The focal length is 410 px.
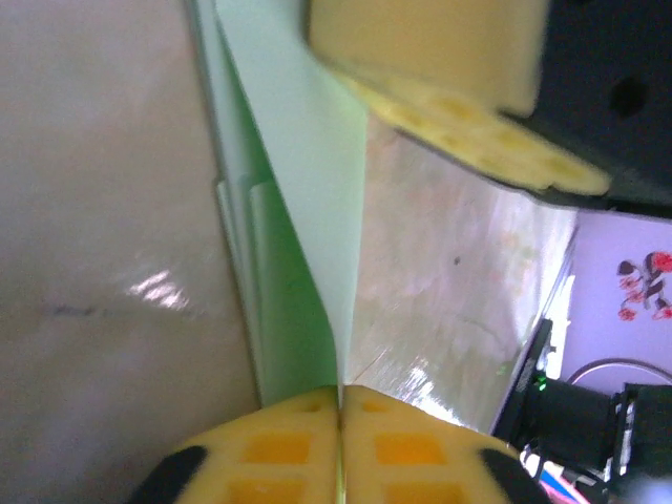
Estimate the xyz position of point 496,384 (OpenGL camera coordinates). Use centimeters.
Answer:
(11.0, -9.1, -28.1)

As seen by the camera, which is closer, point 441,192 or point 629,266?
point 441,192

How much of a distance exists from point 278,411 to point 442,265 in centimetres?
9.9

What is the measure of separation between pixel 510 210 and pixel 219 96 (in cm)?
20.5

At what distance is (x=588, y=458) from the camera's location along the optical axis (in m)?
0.311

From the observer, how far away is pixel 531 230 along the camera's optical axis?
0.968 feet

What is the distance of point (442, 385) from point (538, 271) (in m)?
0.210

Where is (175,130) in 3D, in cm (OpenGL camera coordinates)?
(-2.3, 1.8, -6.0)

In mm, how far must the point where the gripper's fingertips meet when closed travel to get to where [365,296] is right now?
26

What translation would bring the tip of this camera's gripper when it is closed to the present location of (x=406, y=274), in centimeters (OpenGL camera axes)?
(2.2, 2.2, -3.7)

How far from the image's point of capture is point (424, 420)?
0.239 ft

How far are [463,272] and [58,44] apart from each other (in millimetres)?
164

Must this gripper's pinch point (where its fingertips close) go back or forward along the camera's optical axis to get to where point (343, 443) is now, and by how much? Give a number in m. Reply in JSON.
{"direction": "back", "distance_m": 0.027}

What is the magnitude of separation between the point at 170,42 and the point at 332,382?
0.080 metres

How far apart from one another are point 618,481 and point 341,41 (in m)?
0.361

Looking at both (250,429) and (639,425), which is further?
(639,425)

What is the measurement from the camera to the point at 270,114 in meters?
0.072

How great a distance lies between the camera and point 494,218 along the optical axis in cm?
20.6

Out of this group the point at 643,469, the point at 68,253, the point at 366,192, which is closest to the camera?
the point at 68,253

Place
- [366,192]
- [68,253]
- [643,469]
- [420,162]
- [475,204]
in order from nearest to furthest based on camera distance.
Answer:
[68,253] → [366,192] → [420,162] → [475,204] → [643,469]

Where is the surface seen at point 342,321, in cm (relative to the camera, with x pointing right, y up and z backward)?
(0.2, -1.8, -10.3)

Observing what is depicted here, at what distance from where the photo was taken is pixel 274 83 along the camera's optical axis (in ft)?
0.235

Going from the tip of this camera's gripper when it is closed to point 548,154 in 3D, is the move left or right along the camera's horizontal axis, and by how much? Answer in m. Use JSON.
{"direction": "right", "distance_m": 0.035}

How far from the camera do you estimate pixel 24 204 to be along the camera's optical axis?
4.6cm

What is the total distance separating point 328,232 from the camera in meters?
0.092

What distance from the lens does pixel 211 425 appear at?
0.075m

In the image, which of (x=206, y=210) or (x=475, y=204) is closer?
(x=206, y=210)
